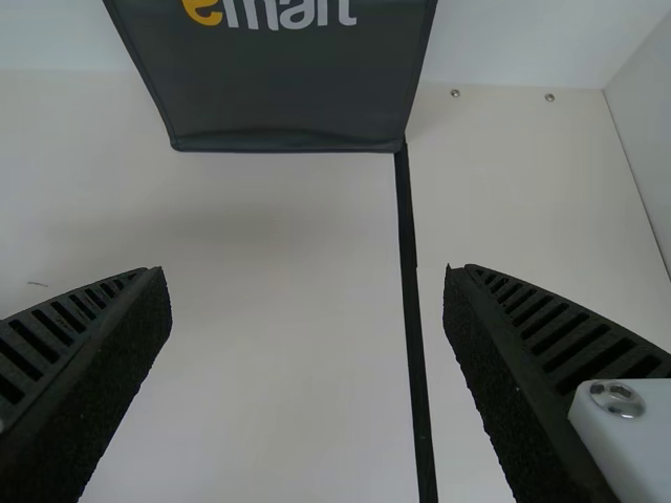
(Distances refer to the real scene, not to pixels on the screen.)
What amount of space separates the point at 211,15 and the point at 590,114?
0.528m

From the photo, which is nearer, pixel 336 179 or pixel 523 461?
pixel 523 461

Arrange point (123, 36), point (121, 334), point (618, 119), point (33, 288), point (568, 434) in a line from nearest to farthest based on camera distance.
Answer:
1. point (568, 434)
2. point (121, 334)
3. point (123, 36)
4. point (33, 288)
5. point (618, 119)

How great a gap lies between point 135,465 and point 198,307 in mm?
157

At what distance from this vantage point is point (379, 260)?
47.4 centimetres

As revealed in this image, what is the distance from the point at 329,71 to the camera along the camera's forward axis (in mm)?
412

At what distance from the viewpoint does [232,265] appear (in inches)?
18.19

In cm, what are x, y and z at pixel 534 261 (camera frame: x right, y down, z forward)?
(23.3, 1.2, 48.3)

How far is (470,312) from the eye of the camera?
9.6cm

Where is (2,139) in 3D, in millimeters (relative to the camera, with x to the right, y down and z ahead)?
(-426, -142, 520)

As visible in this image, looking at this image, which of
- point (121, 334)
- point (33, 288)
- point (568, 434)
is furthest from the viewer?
point (33, 288)

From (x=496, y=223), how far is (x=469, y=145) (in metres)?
0.121

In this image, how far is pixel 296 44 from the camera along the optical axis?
37.8 centimetres

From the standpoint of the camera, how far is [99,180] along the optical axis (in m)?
0.502

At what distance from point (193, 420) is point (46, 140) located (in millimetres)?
406

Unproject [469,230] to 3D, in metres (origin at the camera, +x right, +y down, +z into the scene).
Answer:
(0.160, -0.025, 0.496)

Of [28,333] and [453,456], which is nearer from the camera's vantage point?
[28,333]

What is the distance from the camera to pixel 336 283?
459mm

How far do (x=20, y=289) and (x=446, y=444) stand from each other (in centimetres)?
47.2

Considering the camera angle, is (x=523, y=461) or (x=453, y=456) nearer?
(x=523, y=461)

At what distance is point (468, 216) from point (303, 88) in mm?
245

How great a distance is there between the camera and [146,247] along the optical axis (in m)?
0.467

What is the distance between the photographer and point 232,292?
0.449 meters
